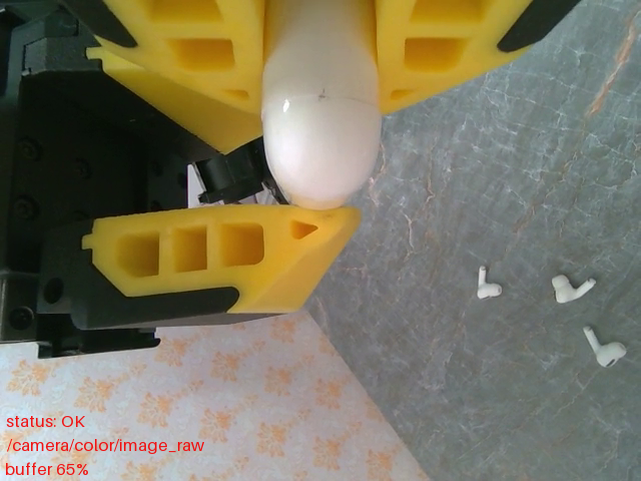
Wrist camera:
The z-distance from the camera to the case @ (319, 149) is 6 centimeters.
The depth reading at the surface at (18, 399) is 57 centimeters.
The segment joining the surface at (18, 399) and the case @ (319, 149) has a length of 72 centimeters.
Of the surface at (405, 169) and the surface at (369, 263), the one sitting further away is the surface at (369, 263).
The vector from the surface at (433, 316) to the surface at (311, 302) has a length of 27 centimeters.
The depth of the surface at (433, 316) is 46 centimeters.
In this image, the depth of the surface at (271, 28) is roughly 6 centimeters.
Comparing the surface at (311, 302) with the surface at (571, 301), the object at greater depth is the surface at (311, 302).
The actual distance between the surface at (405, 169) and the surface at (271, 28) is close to 36 centimeters.
